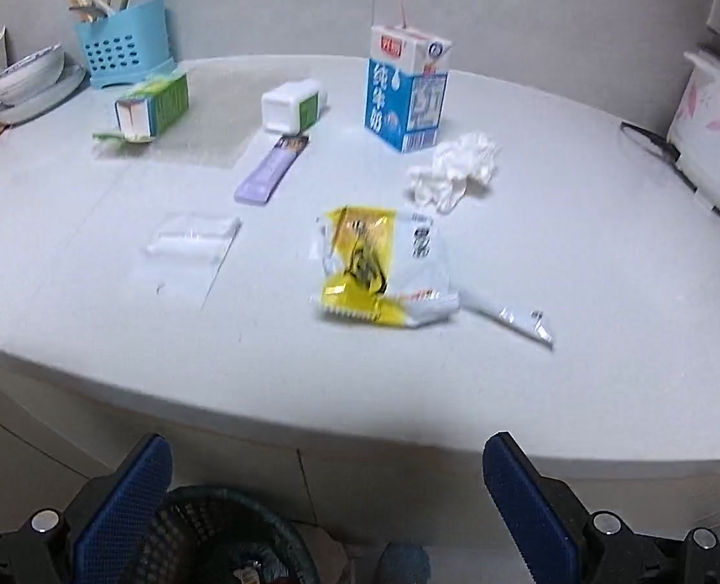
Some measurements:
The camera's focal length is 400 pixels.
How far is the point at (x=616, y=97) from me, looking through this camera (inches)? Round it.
About 19in.
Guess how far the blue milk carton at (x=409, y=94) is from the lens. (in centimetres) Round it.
About 30cm.
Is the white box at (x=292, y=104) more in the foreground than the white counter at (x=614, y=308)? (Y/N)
N.
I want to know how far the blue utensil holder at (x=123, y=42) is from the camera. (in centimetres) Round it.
About 43cm.
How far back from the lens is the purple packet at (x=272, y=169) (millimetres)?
About 308mm.
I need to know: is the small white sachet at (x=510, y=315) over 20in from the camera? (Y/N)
N.
